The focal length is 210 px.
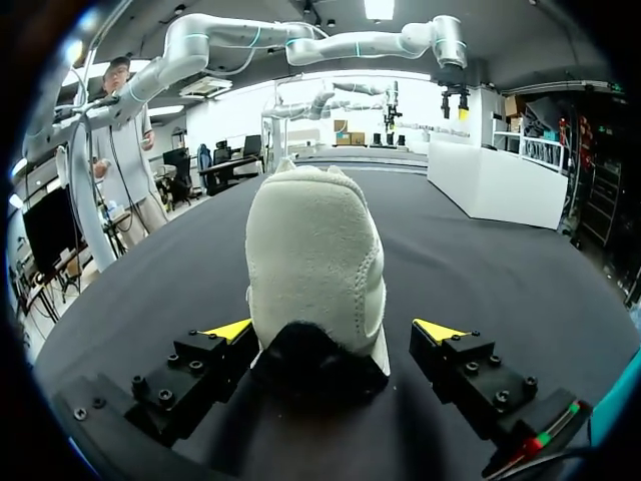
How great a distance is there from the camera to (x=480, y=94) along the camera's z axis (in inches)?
115.28

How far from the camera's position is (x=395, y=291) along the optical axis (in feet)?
0.630

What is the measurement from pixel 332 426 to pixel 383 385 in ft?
0.139

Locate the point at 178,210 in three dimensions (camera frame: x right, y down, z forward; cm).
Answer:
(-305.5, -69.3, 323.0)

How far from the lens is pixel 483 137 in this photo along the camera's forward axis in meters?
3.262

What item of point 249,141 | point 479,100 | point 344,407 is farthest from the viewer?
point 479,100

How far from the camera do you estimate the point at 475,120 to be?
320.8 centimetres

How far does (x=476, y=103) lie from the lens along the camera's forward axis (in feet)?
10.057

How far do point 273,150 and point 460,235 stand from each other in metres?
2.097

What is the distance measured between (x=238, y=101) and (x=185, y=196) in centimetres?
274.0

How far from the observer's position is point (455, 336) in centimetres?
7.2

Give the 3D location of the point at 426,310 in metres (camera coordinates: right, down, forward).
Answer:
(0.080, 0.056, 0.167)

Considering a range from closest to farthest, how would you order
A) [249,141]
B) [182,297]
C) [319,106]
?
[182,297] < [319,106] < [249,141]

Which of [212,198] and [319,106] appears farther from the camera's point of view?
[319,106]

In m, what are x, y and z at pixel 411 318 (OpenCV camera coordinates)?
(0.063, 0.060, 0.161)

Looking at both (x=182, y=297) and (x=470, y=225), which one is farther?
(x=470, y=225)

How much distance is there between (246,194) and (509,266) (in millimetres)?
600

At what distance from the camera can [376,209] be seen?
1.264ft

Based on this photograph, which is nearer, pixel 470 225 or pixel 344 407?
pixel 344 407

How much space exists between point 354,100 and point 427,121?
2352 millimetres

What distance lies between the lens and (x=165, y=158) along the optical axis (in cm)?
310.0

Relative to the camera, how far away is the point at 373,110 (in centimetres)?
205.8

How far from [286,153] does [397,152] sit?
1.134 metres
